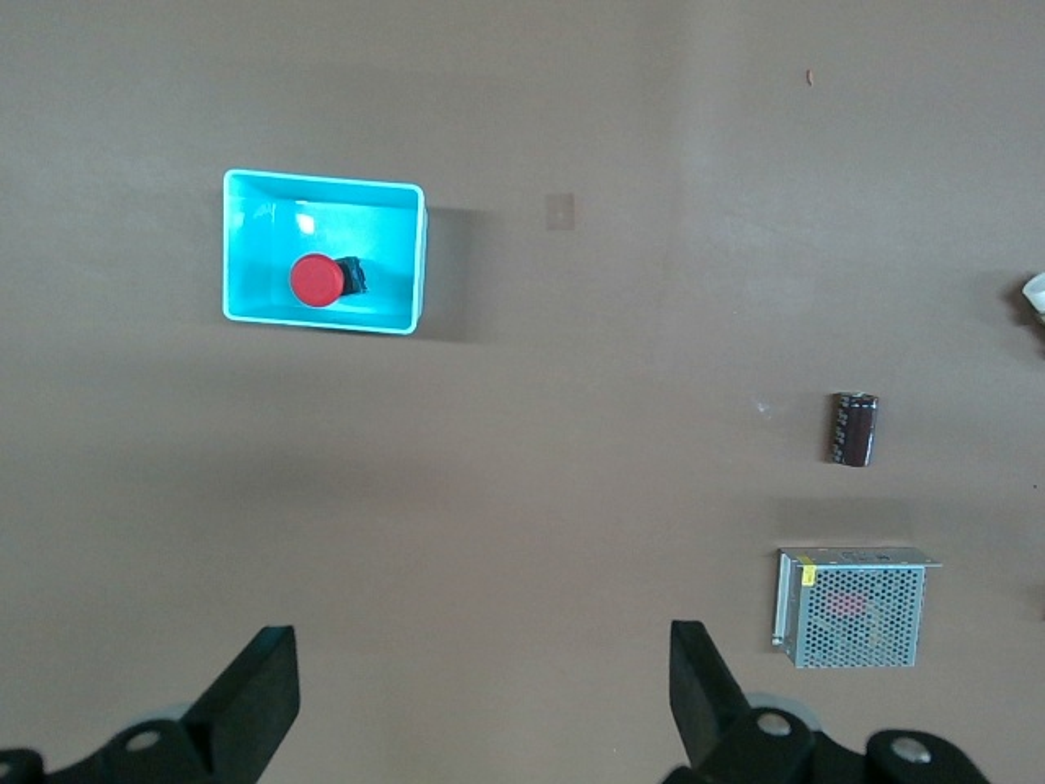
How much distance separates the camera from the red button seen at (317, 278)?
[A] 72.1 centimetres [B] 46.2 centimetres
[B]
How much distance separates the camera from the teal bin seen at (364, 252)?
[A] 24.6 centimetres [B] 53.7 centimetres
[B]
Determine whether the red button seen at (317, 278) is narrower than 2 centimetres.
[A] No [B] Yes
[A]
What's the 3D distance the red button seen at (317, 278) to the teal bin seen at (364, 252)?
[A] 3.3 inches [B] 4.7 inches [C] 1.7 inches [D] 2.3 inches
[A]
